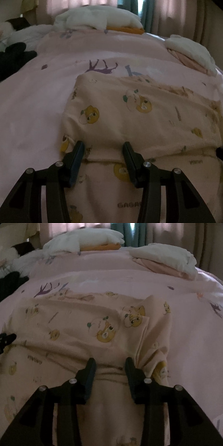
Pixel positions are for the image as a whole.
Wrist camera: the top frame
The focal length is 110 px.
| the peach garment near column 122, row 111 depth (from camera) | 141 millimetres. |
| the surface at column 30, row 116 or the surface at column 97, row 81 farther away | The surface at column 97, row 81. |
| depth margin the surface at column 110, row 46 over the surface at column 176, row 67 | 71 millimetres. |
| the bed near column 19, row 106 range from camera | 137 millimetres. |
